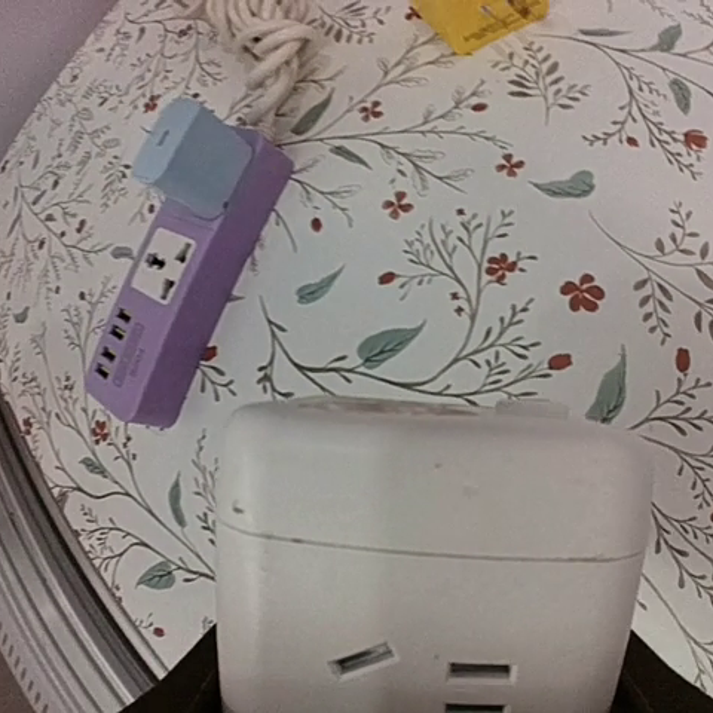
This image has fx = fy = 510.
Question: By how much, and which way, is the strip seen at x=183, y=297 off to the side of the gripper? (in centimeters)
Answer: 10.6 cm left

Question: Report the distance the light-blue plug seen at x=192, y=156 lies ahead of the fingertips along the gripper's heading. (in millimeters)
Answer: Roughly 147 mm

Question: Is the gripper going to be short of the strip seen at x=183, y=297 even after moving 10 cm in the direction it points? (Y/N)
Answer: Y

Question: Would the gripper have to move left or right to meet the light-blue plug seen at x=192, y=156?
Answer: Left

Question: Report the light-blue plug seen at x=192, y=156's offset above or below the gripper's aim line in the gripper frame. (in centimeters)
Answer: 8.3 cm up

